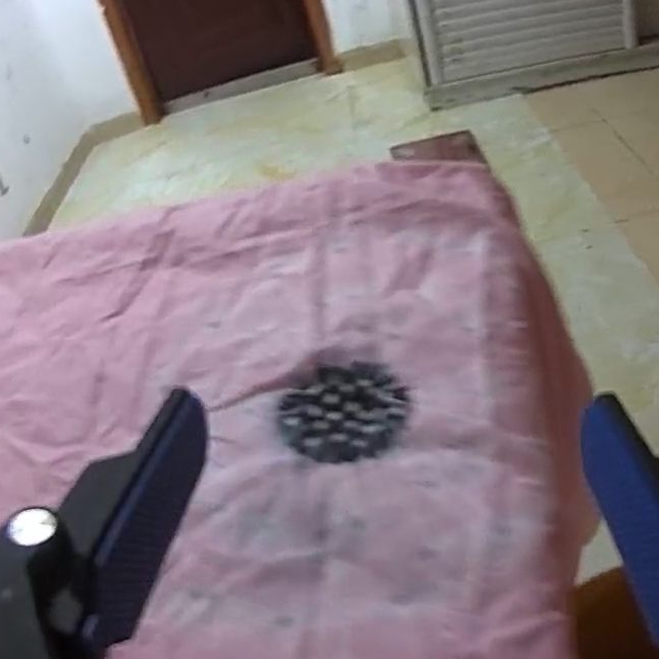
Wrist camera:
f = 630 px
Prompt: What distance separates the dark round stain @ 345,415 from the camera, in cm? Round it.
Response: 22 cm.

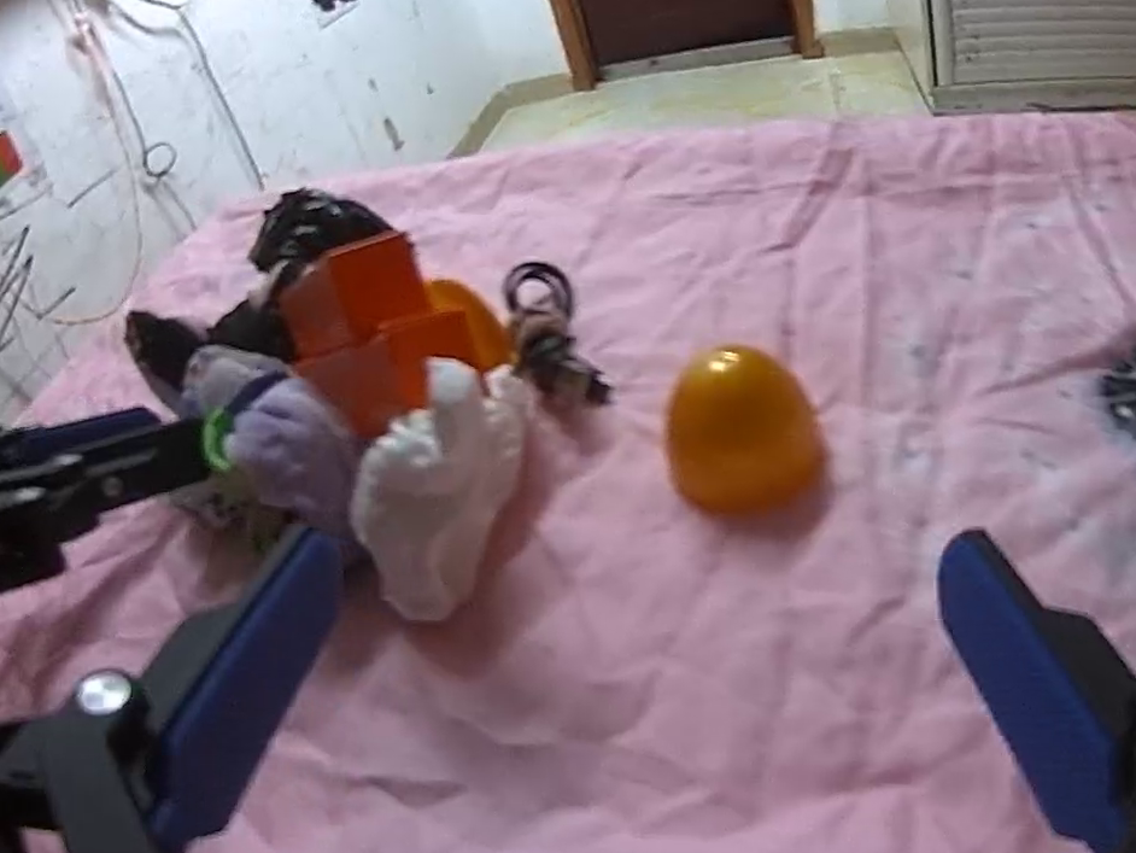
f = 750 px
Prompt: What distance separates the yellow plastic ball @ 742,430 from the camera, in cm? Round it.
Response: 17 cm.

